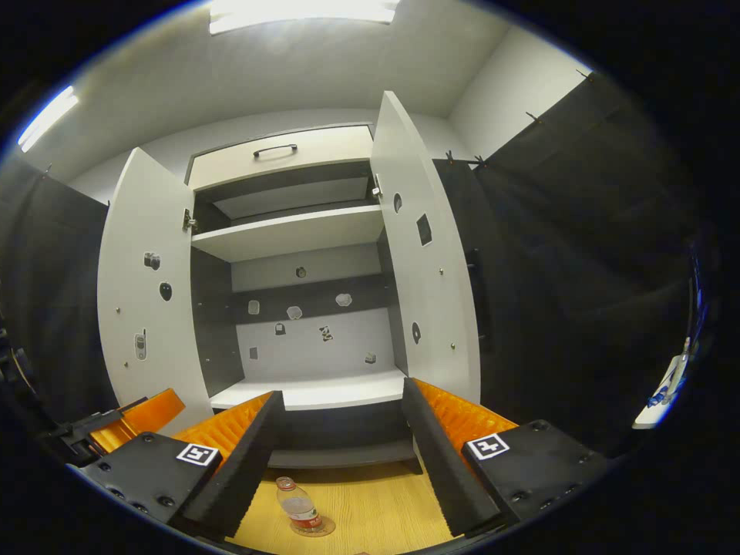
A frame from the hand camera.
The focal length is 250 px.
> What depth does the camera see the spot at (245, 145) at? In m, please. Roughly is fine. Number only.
0.54
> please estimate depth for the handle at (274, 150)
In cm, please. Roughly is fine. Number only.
54
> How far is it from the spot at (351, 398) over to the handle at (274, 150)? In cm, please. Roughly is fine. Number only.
73
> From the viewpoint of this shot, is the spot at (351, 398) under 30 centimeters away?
no
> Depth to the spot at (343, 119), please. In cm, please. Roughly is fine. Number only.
167
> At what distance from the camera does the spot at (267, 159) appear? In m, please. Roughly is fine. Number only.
0.53
